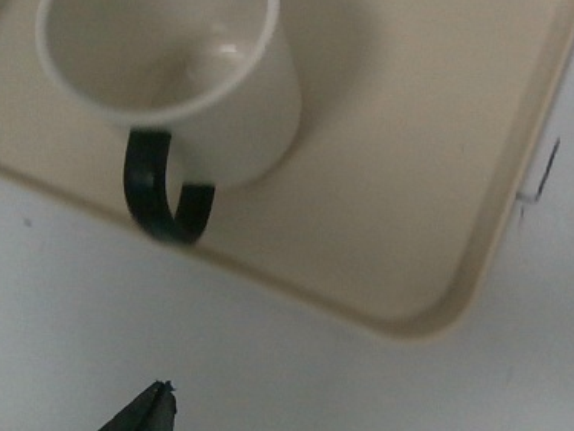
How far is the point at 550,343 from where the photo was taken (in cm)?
26.5

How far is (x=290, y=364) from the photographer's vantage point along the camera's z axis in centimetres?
28.1

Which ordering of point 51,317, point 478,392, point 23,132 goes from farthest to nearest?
point 23,132 → point 51,317 → point 478,392

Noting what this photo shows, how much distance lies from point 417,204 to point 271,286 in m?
0.080

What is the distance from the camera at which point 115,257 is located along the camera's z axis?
31.1cm

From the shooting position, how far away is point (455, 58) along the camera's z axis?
0.313m

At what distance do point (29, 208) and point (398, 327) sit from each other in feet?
0.645

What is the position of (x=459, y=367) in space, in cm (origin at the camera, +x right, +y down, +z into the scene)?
(7.9, 6.9, 26.8)

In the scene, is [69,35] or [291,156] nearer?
[69,35]

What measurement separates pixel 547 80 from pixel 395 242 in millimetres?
112

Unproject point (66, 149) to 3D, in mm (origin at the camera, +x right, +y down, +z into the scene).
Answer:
(-113, -34, 331)

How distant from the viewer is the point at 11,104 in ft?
1.132

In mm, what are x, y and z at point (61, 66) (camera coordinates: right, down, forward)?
(-89, -59, 256)

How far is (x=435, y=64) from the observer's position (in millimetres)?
314

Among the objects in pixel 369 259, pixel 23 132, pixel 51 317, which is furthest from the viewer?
pixel 23 132

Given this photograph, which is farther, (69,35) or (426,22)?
(426,22)

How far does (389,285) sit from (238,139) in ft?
0.314

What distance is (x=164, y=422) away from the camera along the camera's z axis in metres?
0.095

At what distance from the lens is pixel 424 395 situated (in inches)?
10.53

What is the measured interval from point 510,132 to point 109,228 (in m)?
0.206

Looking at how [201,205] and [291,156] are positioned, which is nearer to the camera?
[201,205]

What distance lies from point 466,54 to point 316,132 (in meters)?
0.088

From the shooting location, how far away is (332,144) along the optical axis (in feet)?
1.011
